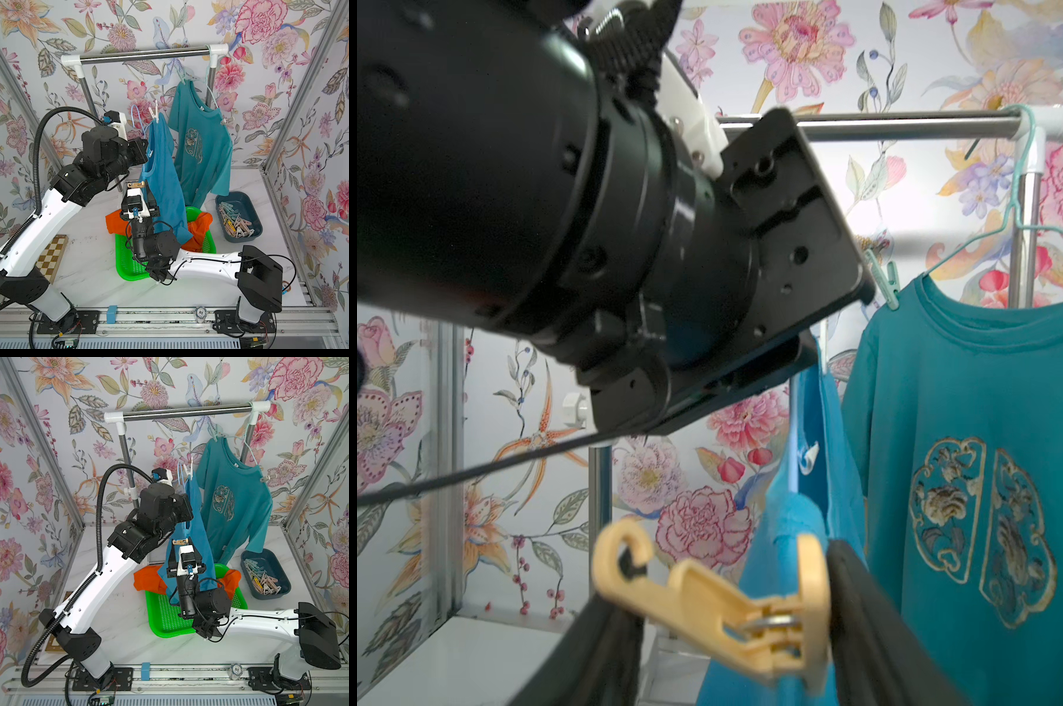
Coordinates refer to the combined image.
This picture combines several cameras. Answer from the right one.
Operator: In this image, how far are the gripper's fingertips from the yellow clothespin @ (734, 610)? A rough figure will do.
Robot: around 1 cm
